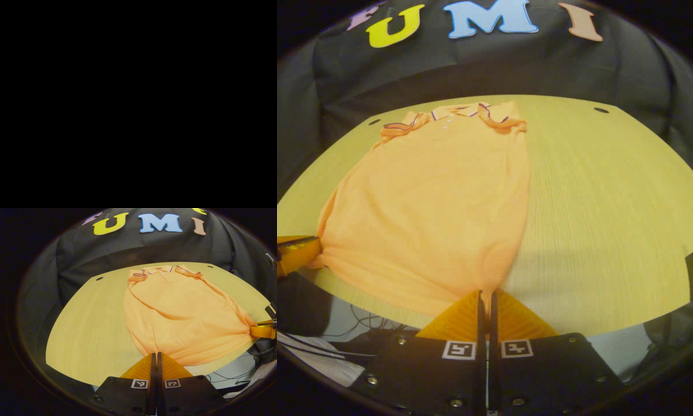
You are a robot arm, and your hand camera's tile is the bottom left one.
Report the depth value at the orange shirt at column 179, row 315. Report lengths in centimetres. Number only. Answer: 20.1
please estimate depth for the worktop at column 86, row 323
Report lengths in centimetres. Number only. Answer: 25.6
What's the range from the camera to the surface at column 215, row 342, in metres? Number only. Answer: 0.127
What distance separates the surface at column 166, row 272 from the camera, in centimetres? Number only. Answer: 42.2
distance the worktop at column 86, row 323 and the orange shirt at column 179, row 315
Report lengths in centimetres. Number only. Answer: 26.6
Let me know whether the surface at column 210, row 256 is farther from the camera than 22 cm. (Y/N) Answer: Y
